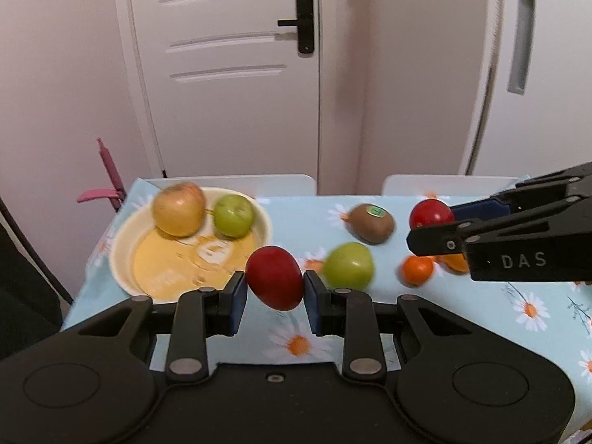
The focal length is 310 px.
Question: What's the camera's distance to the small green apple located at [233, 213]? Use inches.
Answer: 14.2 in.

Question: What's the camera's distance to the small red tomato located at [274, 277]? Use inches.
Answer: 5.5 in.

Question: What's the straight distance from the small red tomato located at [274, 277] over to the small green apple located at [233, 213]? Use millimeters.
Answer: 228 mm.

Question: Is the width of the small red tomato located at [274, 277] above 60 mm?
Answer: No.

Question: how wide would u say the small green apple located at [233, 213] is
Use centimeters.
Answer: 5.1 cm.

